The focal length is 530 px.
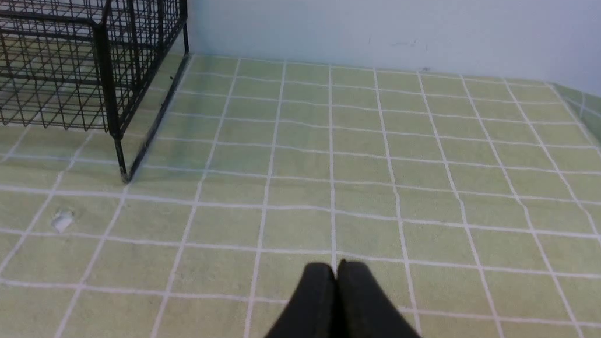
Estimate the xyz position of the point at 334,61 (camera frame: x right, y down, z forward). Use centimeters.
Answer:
(4.1, -12.8, 62.6)

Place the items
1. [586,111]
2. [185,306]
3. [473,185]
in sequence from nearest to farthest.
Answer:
1. [185,306]
2. [473,185]
3. [586,111]

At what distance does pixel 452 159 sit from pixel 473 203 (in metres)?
0.065

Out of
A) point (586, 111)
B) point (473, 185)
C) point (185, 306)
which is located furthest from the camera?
point (586, 111)

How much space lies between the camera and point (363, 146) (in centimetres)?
48.5

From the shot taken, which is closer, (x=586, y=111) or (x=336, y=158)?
(x=336, y=158)

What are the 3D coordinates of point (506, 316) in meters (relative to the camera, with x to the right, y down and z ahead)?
(0.129, 0.093, 0.331)

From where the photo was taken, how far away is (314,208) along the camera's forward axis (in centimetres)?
40.3

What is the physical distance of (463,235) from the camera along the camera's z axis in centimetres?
39.1

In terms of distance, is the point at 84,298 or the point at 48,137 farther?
the point at 48,137

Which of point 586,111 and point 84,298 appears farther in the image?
point 586,111

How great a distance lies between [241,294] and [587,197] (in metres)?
0.309

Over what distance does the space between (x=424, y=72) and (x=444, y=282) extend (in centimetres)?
33.4

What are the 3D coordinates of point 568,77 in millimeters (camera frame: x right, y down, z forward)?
(320, -110, 623)

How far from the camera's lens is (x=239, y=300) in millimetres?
326

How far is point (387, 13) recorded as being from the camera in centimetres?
58.8

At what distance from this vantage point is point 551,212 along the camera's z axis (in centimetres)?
42.2

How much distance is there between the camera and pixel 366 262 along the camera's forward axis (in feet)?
1.179

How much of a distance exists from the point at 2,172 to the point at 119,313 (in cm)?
17.5

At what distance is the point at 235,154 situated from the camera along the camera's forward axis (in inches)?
17.99

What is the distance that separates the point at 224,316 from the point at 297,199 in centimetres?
12.2

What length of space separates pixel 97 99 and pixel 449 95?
364 mm

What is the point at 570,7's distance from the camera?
0.572m
